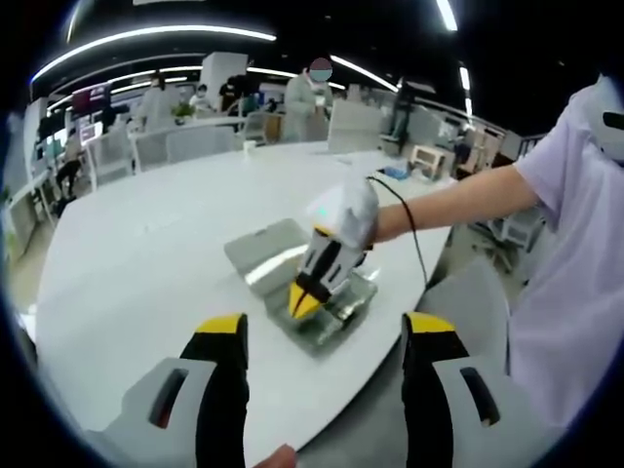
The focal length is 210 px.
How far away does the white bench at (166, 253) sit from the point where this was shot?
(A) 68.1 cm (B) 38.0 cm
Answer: (B) 38.0 cm
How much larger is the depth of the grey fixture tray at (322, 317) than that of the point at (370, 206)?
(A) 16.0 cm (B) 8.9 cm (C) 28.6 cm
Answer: (B) 8.9 cm
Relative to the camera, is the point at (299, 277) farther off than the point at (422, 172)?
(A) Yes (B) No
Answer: (B) No
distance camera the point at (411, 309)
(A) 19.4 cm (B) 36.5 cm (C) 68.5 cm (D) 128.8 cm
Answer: (B) 36.5 cm
